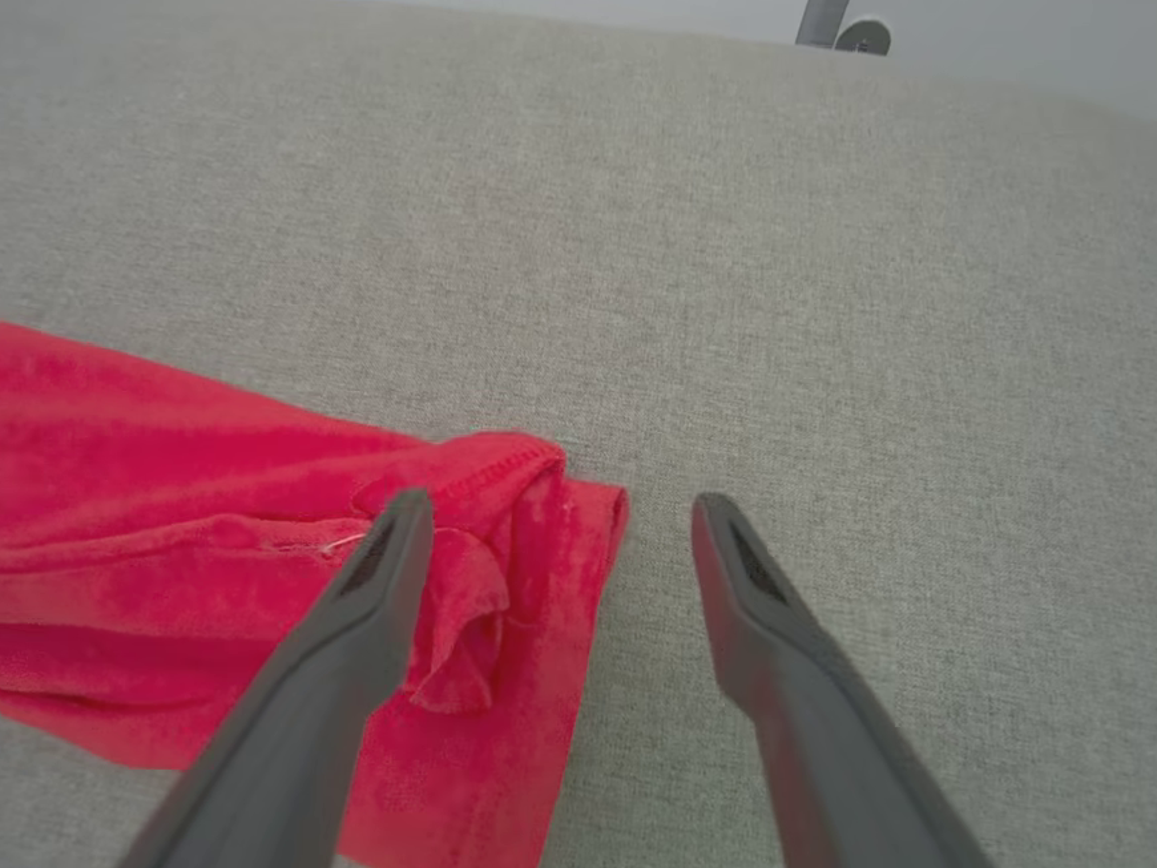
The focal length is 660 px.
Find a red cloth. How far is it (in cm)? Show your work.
Location: (19, 512)
Opposite edges: (73, 740), (166, 369)
Span in pixels = √((166 - 73)² + (740 - 369)²) = 382 px
Real span ≈ 10.4 cm
Depth = focal length × real span / span in pixels = 660 × 10.4 / 382 = 18.0 cm
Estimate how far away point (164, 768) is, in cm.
16.1
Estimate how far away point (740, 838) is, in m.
0.166
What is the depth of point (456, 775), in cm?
15.0
